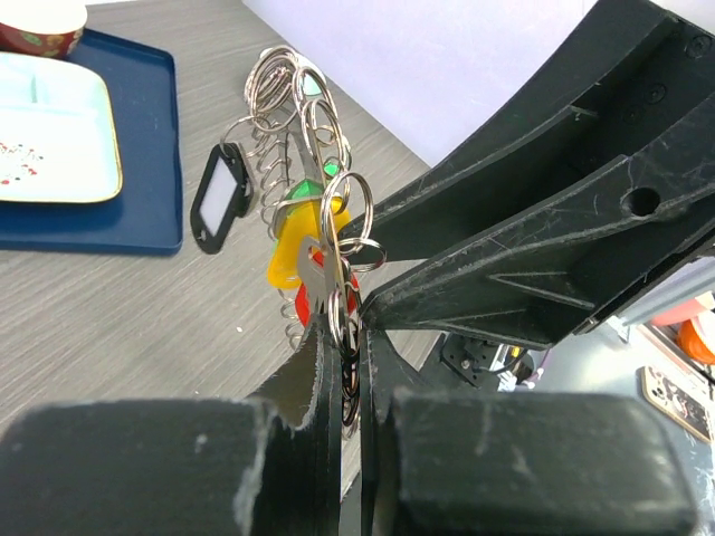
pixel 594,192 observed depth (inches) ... 4.8
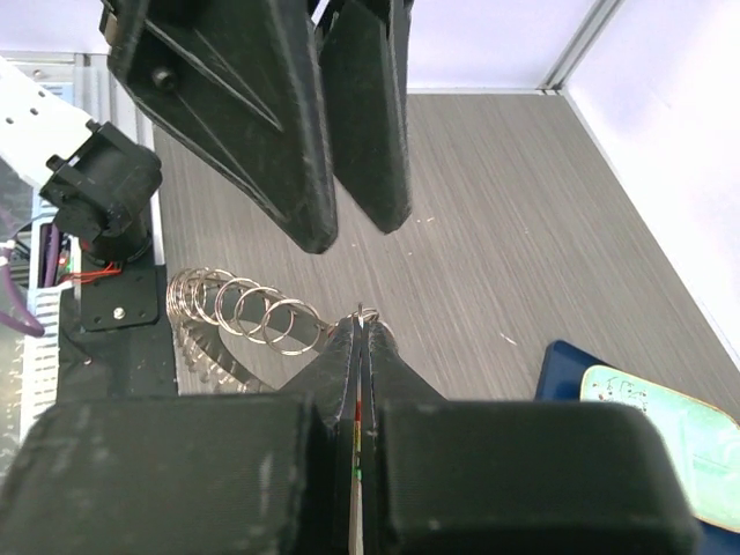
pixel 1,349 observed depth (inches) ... 16.1
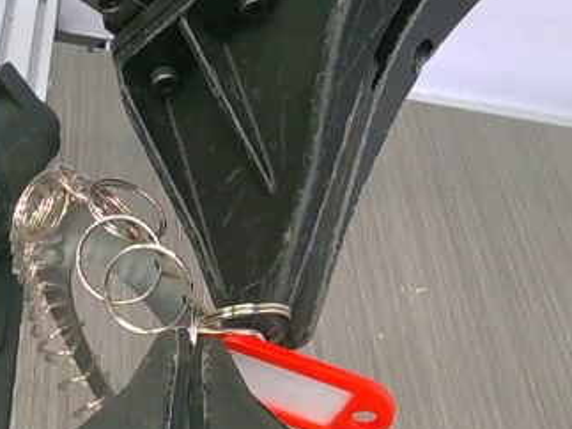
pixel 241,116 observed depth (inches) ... 6.4
